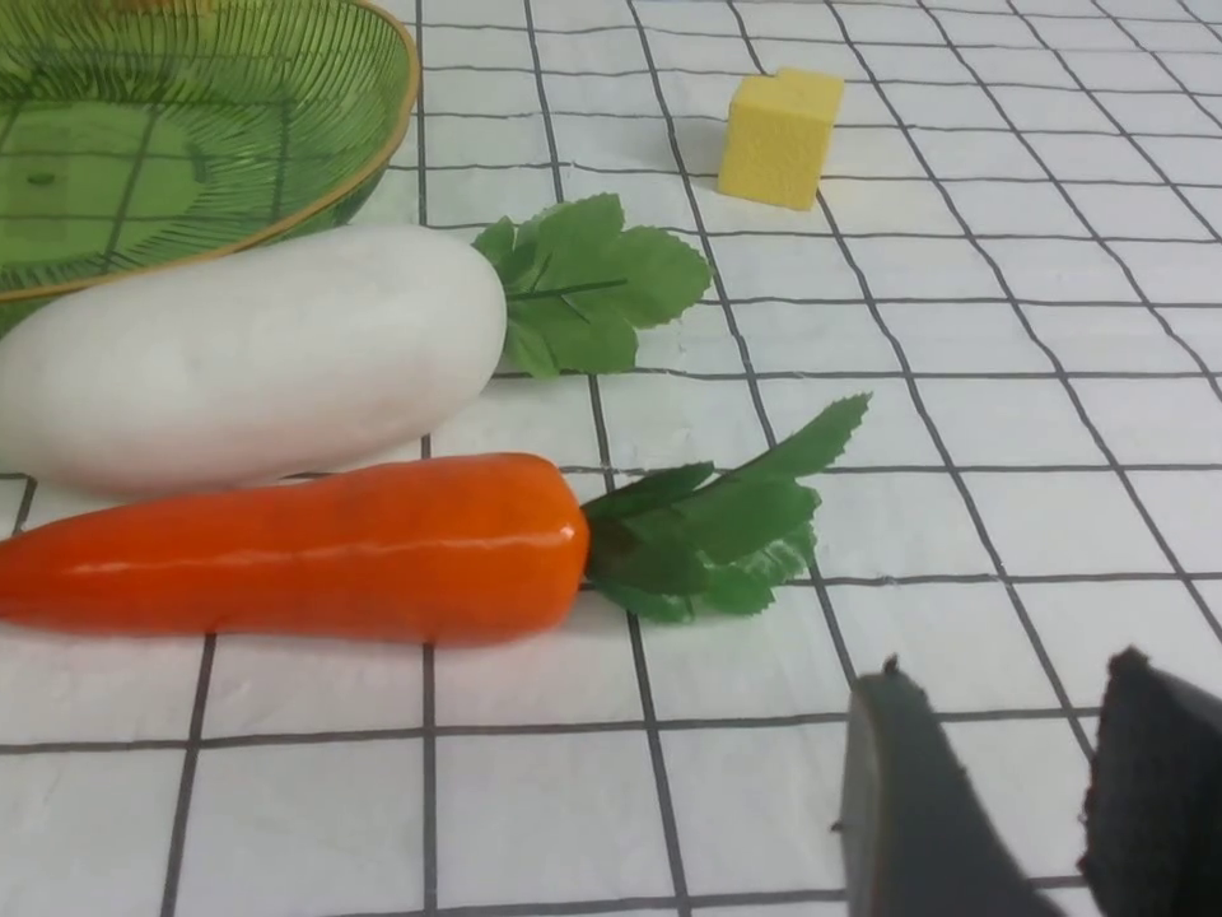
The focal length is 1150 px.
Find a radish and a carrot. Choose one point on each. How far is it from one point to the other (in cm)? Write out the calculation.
Radish: pixel (245, 357), depth ≈ 27.0 cm
Carrot: pixel (283, 547), depth ≈ 24.9 cm
Difference across the image ≈ 4.5 cm
Depth difference = 27.0 − 24.9 = 2.1 cm
Distance = √(difference across the image² + depth difference²) = √(4.5² + 2.1²) = 5.0 cm
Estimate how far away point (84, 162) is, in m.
0.410
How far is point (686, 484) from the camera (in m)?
0.267
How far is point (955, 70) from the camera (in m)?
0.512
